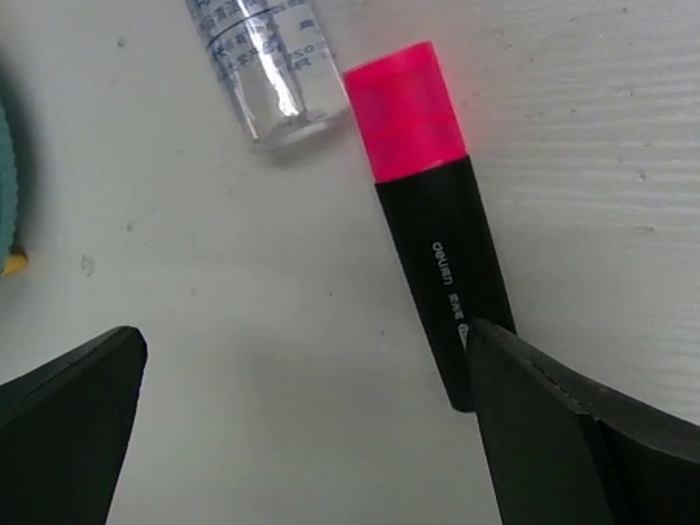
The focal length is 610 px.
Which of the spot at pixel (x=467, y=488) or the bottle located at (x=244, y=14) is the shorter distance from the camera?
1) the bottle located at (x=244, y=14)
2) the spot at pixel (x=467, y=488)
1) the bottle located at (x=244, y=14)
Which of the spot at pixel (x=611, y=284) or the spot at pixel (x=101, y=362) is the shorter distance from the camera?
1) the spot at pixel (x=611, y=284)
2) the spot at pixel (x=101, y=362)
2) the spot at pixel (x=101, y=362)
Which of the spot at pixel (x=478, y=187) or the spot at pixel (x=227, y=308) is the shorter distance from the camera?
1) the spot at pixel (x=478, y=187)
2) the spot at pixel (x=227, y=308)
1) the spot at pixel (x=478, y=187)
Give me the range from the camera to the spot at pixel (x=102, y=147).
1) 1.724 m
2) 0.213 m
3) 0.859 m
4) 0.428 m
2) 0.213 m
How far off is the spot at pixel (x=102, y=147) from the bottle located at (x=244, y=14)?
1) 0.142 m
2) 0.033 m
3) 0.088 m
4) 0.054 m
3) 0.088 m
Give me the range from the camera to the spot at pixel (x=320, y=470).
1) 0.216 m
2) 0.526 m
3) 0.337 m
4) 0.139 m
1) 0.216 m
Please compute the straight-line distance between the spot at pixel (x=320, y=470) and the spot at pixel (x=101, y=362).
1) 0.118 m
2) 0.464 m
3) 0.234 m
1) 0.118 m
